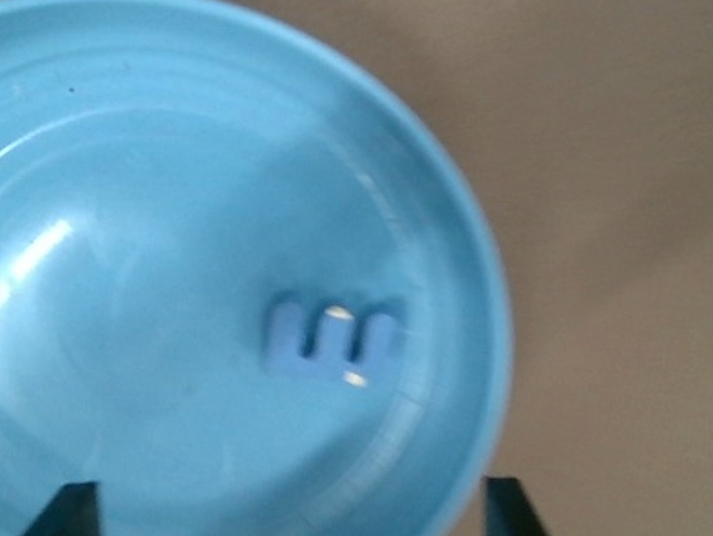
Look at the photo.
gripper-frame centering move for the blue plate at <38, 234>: Left: 2.9 in, then up: 2.3 in.
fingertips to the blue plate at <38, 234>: 4.0 in.
